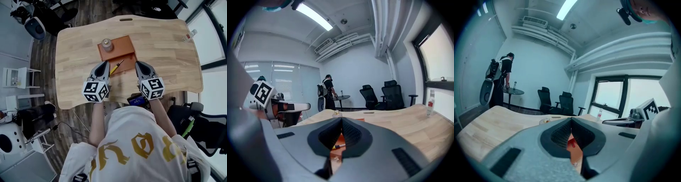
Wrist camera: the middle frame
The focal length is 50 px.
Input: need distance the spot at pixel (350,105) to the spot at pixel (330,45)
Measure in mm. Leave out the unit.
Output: 2644
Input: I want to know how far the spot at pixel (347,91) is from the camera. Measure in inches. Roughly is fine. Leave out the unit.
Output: 90
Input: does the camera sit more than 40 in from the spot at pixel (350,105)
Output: yes
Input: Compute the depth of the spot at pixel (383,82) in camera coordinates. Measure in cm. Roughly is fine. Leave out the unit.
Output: 160
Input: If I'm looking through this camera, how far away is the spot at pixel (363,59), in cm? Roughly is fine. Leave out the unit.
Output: 183
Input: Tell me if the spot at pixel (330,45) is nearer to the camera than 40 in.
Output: no
